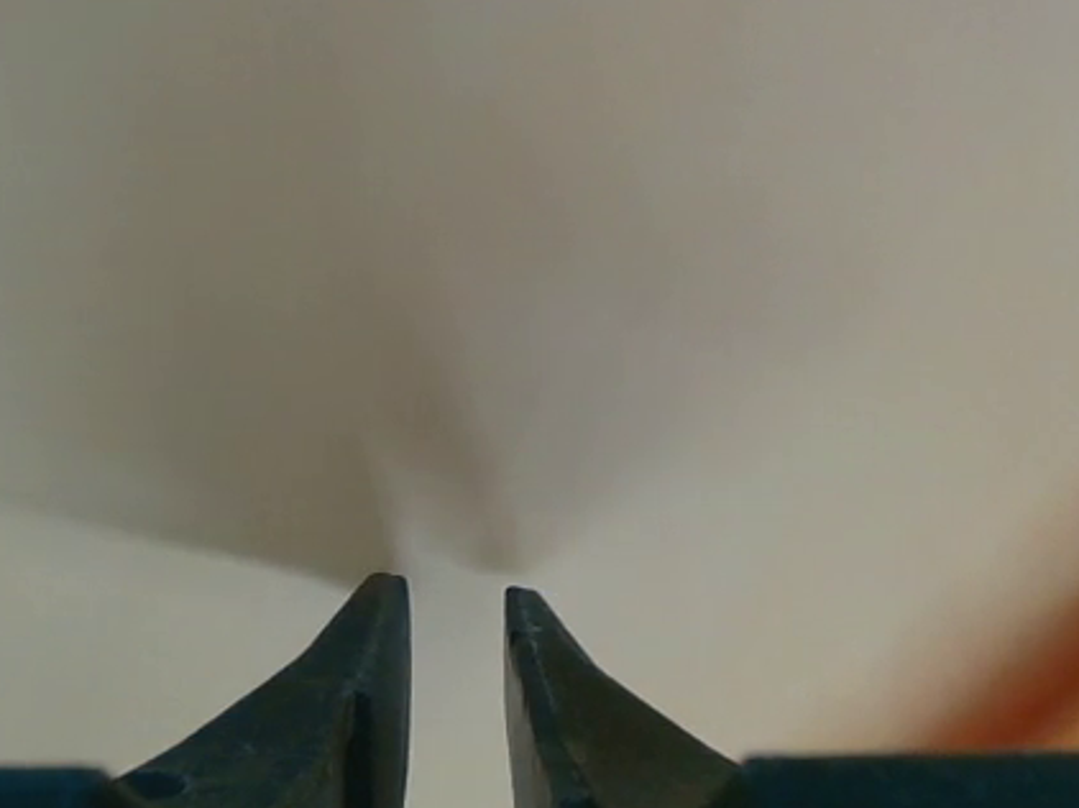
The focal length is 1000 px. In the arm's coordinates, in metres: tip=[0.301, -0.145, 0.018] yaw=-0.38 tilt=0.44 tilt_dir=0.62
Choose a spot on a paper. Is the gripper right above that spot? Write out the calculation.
Paper: at (458, 167)
Going straight down, the gripper lands at: (438, 563)
Gap right in the image: about 0.002 m
Gap up in the image: about 0.061 m
Image right, in the arm's axes = (cos(yaw), sin(yaw)) = (cos(-0.38), sin(-0.38)) = (0.929, -0.371)
Image up, in the arm's axes = (-sin(yaw), cos(yaw)) = (0.371, 0.929)
Move = gap right * image right + gap up * image up = 0.002 * (0.929, -0.371) + 0.061 * (0.371, 0.929) = (0.024, 0.056) m
Goal = tip + move = (0.301, -0.145) + (0.024, 0.056) = (0.325, -0.089) m
Distance to move = sqrt(0.024^2 + 0.056^2) = 0.061 m
Lined up (within 0.02 m)? 0.061 >= 0.02, so no
